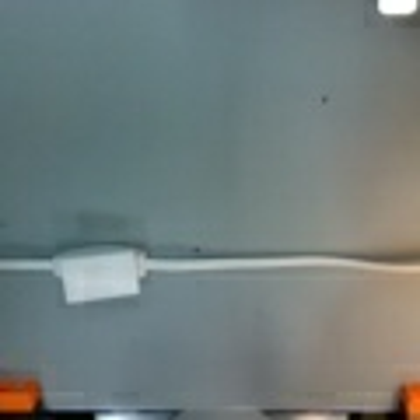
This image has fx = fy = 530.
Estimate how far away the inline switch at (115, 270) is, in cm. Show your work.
Physical size ≈ 5.0 cm
Opposite edges: (62, 277), (145, 267)
Size in pixels = √((145 − 62)² + (277 − 267)²) = 84 px
Depth = focal length × physical size ÷ size in pixels = 530 × 5.0 ÷ 84 = 31.5 cm
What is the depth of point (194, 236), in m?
0.342
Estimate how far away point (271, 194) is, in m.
0.332
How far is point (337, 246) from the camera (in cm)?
34.2
